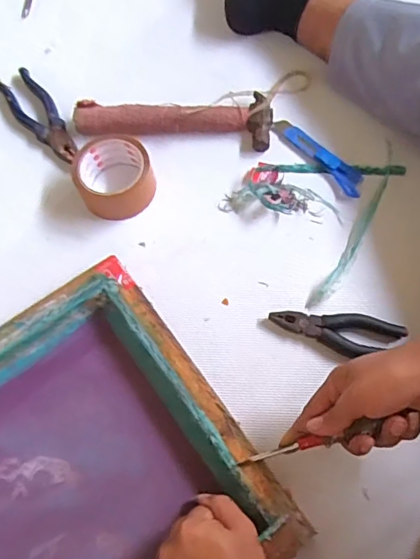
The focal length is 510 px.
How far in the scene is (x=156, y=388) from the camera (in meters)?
0.551

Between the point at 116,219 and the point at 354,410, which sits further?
the point at 116,219

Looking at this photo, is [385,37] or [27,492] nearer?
[27,492]

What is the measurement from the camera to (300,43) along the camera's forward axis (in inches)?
27.74

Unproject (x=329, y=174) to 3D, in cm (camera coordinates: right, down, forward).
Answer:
(15.0, -13.2, 63.1)

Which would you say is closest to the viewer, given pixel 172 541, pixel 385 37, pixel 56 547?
pixel 172 541

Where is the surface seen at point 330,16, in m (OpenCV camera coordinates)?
(0.160, -0.348, 0.665)

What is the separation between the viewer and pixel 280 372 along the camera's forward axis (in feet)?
1.809

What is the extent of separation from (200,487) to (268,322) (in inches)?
7.38

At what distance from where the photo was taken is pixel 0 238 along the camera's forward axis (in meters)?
0.629

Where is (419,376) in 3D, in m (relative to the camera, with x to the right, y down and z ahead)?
(0.169, 0.078, 0.403)

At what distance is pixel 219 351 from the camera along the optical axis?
1.852 feet

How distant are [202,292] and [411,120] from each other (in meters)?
0.319

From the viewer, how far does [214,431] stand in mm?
500

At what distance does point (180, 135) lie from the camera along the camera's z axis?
67.1 cm

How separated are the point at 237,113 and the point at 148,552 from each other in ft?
1.702

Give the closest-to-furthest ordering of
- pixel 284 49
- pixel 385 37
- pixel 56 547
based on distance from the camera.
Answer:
pixel 56 547
pixel 385 37
pixel 284 49

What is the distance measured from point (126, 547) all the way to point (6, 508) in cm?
12.6

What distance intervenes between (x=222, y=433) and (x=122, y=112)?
42.0 cm

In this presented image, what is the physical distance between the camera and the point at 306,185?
62.7cm

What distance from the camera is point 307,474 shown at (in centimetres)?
51.3

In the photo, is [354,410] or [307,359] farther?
[307,359]

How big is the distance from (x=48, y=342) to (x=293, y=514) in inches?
12.33
